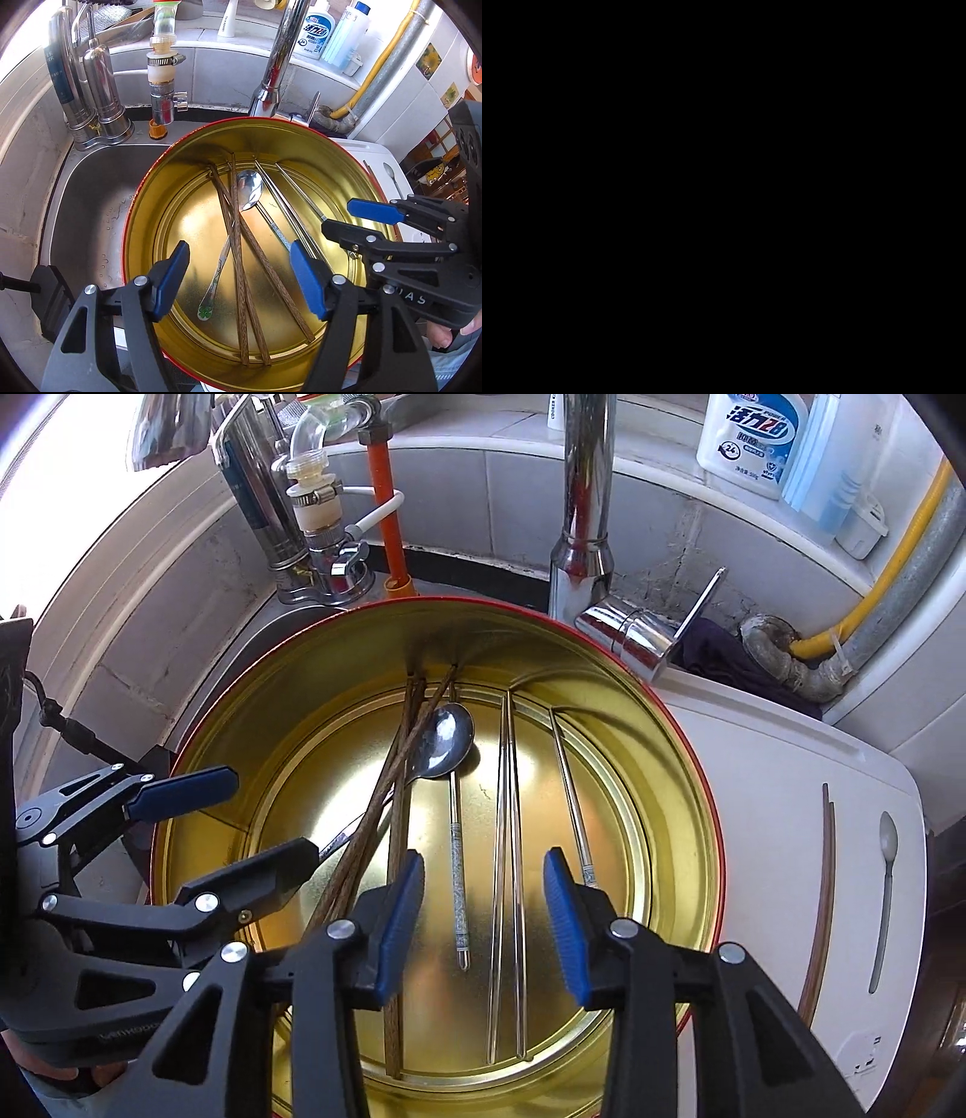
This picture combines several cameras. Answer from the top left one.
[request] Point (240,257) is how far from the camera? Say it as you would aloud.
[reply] Nineteen centimetres.
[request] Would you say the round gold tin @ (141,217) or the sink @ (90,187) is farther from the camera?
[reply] The sink.
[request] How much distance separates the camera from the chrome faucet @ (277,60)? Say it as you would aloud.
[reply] Nineteen centimetres.
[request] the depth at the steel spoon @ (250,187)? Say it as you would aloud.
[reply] Twenty-two centimetres.
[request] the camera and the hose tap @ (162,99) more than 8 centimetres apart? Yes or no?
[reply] Yes.
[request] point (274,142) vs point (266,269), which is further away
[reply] Point (274,142).
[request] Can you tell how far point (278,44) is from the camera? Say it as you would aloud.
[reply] Seventeen centimetres.
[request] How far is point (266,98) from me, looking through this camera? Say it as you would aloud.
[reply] Twenty-five centimetres.
